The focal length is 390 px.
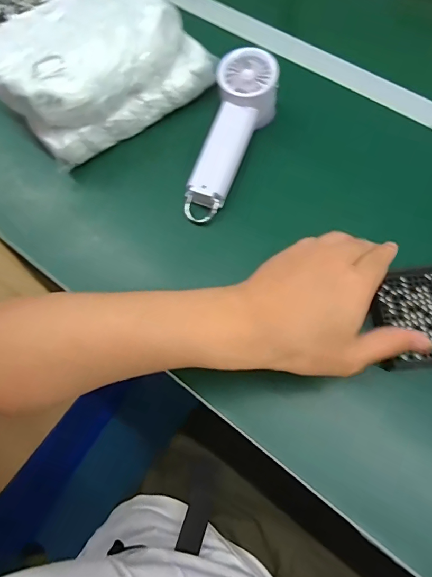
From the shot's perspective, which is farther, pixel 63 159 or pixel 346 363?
pixel 63 159

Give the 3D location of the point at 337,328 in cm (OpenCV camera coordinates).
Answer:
(8.6, 2.7, 27.2)

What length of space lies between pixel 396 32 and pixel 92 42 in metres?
1.019

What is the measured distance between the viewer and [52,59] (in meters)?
0.391

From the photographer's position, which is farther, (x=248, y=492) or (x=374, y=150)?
(x=374, y=150)

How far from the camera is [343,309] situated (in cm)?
27.1

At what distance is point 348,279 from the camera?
0.274m

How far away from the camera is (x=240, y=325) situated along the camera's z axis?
0.901ft

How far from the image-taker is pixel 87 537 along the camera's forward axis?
19.97 inches

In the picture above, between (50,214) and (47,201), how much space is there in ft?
0.050

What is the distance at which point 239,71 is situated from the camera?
16.04 inches

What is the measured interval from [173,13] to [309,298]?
1.200 feet

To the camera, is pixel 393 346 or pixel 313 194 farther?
pixel 313 194

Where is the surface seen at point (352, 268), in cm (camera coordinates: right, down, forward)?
(10.0, -1.5, 27.7)

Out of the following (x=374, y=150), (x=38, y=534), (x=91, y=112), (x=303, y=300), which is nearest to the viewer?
(x=303, y=300)

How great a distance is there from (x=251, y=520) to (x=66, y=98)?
1.572 ft

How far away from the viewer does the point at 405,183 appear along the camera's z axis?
529 mm

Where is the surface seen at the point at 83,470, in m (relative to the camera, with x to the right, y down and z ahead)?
(-0.163, 0.225, 0.516)

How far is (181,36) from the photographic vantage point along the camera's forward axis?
1.421ft

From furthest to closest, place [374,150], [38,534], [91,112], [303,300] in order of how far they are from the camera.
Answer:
[374,150] > [38,534] > [91,112] > [303,300]

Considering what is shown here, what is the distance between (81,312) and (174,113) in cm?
30.1

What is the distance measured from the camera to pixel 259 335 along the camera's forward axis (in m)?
0.275

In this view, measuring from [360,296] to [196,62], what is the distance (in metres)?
0.342
